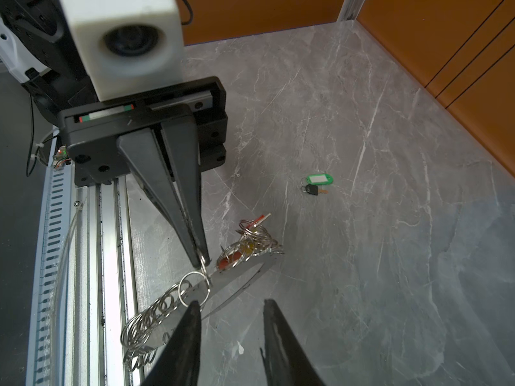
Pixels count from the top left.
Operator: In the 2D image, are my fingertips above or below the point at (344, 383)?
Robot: above
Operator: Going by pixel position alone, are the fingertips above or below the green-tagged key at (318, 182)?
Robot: below
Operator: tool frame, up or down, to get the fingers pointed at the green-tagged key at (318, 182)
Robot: down
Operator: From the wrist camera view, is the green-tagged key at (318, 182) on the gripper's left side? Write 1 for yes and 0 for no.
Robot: 0
